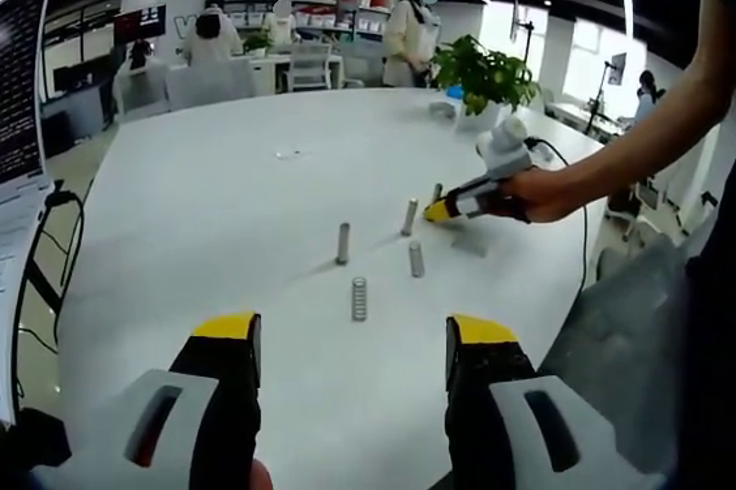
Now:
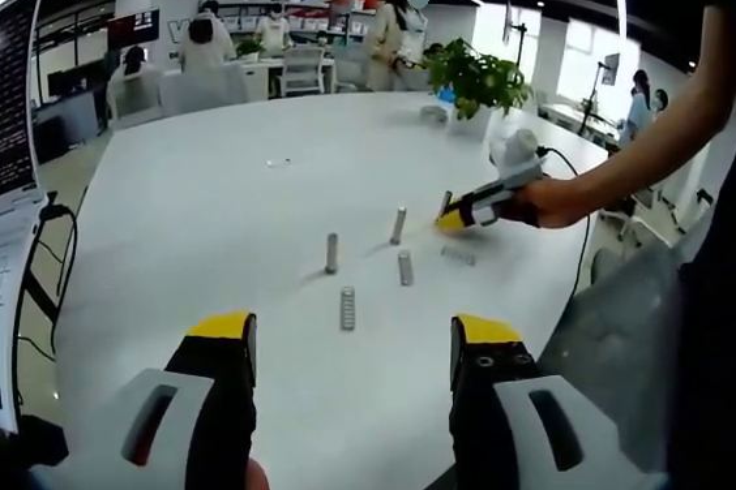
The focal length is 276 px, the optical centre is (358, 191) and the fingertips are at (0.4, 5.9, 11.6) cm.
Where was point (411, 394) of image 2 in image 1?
[415, 387]
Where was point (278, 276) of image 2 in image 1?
[285, 269]
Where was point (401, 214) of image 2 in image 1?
[412, 205]
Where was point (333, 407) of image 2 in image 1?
[341, 399]
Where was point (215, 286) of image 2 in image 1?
[222, 278]
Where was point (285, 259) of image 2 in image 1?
[292, 252]
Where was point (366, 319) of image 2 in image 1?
[376, 310]
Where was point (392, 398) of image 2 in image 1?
[396, 390]
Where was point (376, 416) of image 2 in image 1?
[384, 408]
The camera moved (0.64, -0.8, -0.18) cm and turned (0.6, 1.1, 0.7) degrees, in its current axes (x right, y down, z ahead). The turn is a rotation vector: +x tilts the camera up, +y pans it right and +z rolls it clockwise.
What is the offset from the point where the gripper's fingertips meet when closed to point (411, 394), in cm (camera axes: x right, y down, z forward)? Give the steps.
Match in image 1: (415, 387)
Lens distortion: too large to triangulate
Depth ≈ 20.3 cm
Right of the camera ≈ 5.0 cm
Down from the camera ≈ 18.9 cm
Offset = (right, down, depth) − fingertips = (5.0, 18.9, 20.3) − (0.4, 5.9, 11.6) = (4.6, 13.0, 8.7) cm
Between the fingers? no
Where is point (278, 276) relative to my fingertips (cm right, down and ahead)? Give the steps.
Match in image 1: (285, 269)
Lens distortion: small
With the camera's turn undone = (285, 269) rotated by (-0.6, -1.1, -0.7) degrees = (280, 273)
Shift in y = 273 − 276 = -3 px, too small to triangulate
Depth ≈ 31.8 cm
Right of the camera ≈ -9.8 cm
Down from the camera ≈ 10.5 cm
Offset = (right, down, depth) − fingertips = (-9.8, 10.5, 31.8) − (0.4, 5.9, 11.6) = (-10.2, 4.6, 20.2) cm
Between the fingers? no
